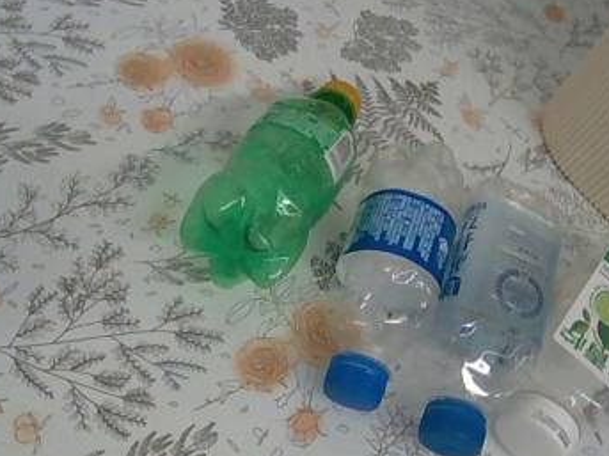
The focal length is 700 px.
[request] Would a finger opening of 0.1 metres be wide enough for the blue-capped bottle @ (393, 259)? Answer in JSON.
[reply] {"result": true}
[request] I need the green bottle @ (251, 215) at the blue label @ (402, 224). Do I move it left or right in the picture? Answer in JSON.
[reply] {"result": "right"}
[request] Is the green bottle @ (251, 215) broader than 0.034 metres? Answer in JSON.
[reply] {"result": true}
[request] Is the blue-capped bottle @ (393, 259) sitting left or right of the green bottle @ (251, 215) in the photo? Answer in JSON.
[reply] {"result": "right"}
